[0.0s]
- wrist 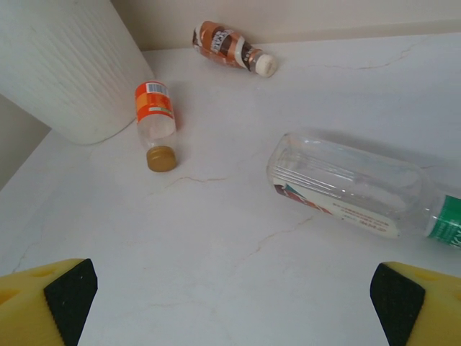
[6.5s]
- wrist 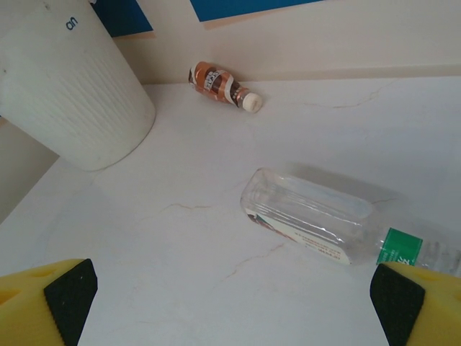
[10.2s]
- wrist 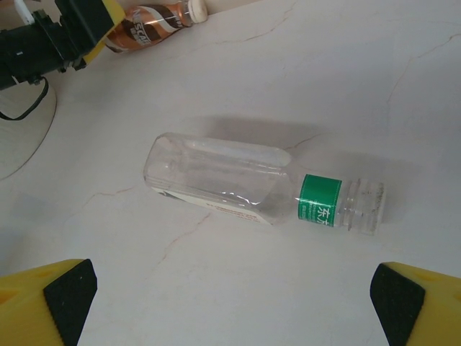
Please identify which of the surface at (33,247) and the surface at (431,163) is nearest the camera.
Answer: The surface at (431,163).
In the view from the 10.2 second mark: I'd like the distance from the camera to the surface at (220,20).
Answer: 40.7 cm.
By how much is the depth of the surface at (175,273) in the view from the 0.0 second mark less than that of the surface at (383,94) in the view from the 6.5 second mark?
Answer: 8.9 cm.
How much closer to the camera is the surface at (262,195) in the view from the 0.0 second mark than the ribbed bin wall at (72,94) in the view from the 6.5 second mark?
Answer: 10.7 cm.
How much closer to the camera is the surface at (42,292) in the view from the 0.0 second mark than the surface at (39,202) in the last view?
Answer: 37.1 cm.
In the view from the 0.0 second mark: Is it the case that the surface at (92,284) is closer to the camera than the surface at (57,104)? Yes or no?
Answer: Yes.
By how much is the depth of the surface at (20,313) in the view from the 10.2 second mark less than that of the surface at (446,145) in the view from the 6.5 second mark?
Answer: 27.0 cm.
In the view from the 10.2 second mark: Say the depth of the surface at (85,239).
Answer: 36.4 cm.
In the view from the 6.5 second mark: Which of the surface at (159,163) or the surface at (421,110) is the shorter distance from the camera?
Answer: The surface at (421,110).
